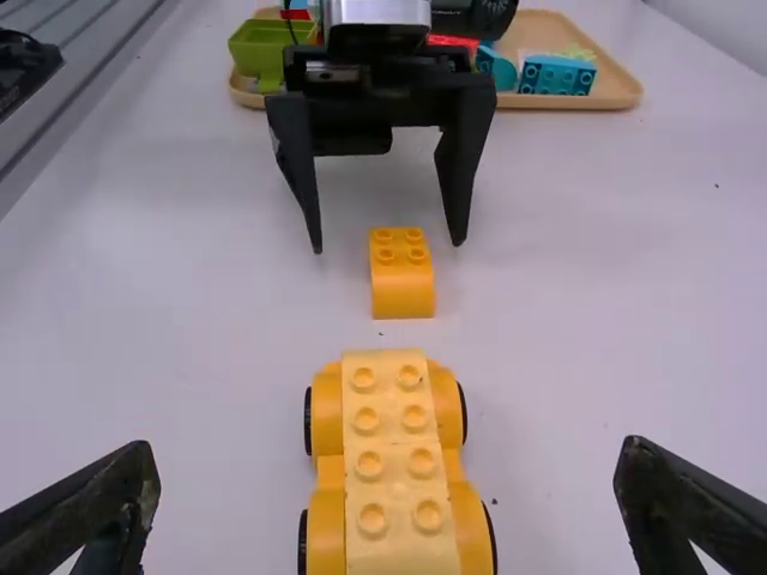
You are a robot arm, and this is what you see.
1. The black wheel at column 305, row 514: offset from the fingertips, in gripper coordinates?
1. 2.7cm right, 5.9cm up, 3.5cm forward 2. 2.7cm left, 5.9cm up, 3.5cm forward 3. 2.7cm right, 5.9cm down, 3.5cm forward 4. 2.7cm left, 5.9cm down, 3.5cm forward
4
